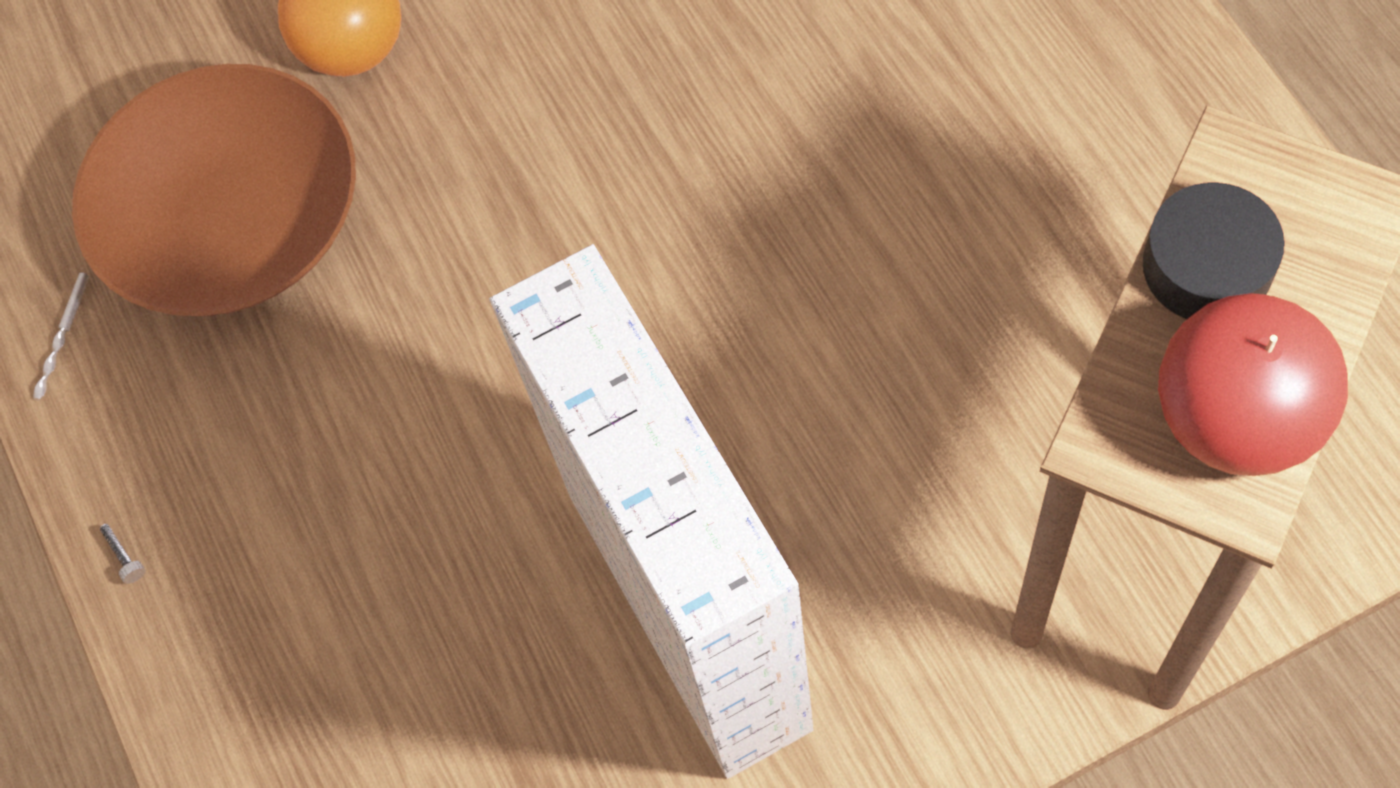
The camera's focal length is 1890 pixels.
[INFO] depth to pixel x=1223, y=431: 0.738 m
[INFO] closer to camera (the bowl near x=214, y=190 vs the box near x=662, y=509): The box
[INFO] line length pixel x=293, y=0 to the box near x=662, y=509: 0.534 m
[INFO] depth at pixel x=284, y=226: 1.205 m
